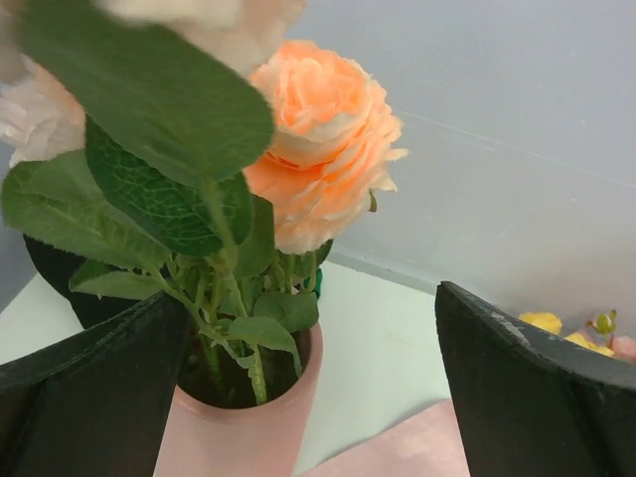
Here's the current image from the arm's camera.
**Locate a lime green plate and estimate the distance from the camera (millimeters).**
Not in view.

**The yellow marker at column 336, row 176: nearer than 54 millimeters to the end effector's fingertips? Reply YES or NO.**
Can't see any yellow marker.

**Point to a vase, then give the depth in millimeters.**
column 231, row 437, 203 millimeters

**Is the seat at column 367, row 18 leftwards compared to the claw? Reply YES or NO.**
Not in frame.

